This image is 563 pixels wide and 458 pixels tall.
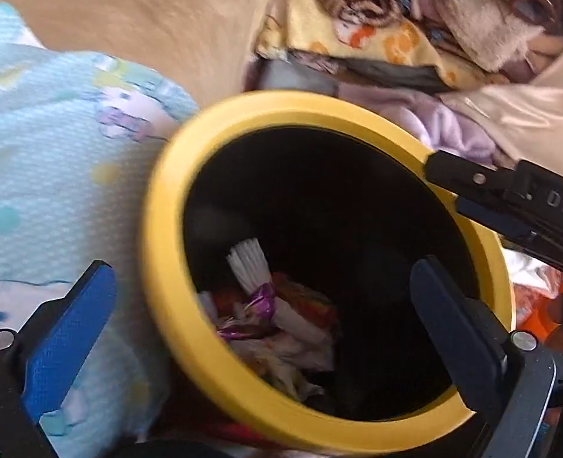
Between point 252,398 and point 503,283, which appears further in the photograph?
point 503,283

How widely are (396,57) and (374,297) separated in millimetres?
604

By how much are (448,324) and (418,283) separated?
2.3 cm

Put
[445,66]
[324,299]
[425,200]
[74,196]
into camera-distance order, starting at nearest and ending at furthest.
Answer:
[74,196] < [425,200] < [324,299] < [445,66]

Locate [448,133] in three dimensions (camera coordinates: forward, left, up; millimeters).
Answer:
(569, -294, 155)

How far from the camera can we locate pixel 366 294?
378mm

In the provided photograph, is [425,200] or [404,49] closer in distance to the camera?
[425,200]

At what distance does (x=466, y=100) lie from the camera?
67.9 cm

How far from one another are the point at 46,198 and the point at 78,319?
0.452 feet

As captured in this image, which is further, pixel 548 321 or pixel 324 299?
pixel 548 321

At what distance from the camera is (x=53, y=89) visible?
21.8 cm

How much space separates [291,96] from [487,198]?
0.18 m

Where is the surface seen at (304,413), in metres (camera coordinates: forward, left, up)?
(0.148, -0.011, -0.084)

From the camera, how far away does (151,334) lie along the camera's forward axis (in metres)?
0.21

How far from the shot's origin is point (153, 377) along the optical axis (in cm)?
20.4

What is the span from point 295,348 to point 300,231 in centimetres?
13.2

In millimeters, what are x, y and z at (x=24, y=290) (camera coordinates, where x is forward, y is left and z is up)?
(154, 132, -38)

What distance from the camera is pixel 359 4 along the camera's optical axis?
2.113 feet

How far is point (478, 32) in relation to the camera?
0.62 m

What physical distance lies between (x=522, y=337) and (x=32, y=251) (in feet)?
0.71

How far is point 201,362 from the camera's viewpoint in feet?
0.47

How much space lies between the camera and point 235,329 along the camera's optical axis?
1.218 feet

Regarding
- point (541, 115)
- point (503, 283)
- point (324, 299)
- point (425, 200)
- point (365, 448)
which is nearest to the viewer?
point (365, 448)
